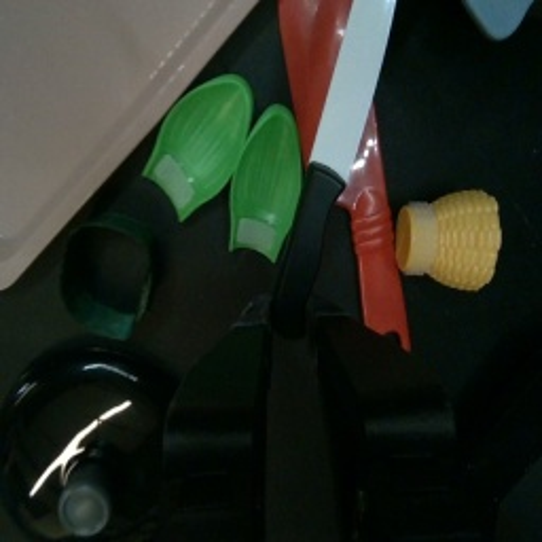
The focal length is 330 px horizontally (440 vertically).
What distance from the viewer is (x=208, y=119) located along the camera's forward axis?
0.14 m

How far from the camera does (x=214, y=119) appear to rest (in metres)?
0.14

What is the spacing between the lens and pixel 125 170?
147mm

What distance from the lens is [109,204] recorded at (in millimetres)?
149

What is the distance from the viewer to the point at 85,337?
15.9cm
